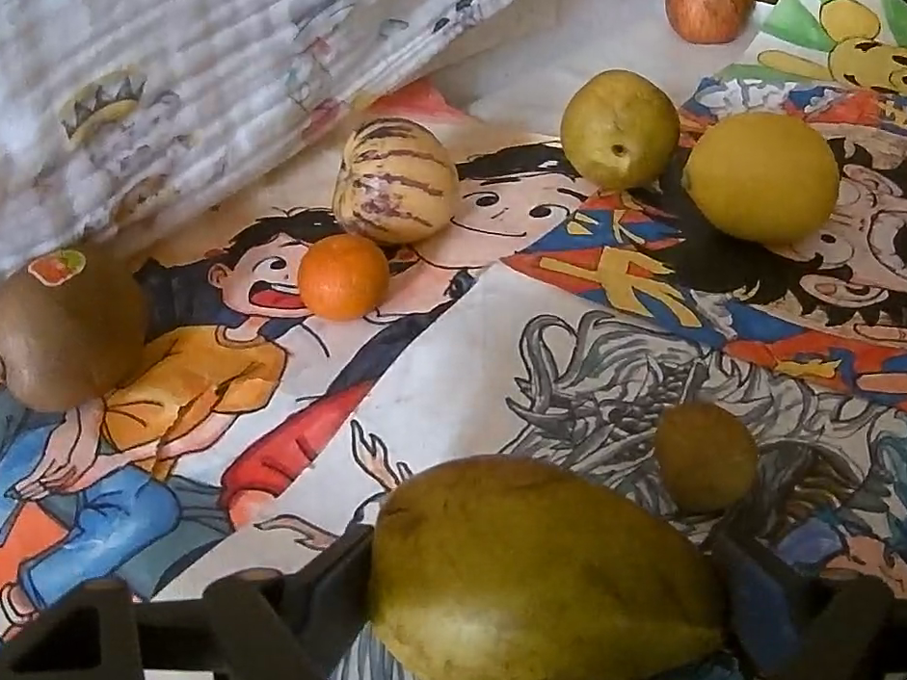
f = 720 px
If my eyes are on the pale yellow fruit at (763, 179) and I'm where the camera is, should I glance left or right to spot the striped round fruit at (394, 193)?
Left.

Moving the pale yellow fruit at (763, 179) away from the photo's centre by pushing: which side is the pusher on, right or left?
Left.

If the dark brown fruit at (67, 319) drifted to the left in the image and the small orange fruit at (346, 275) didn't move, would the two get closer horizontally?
No.

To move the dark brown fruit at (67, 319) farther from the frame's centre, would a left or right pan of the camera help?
Right.

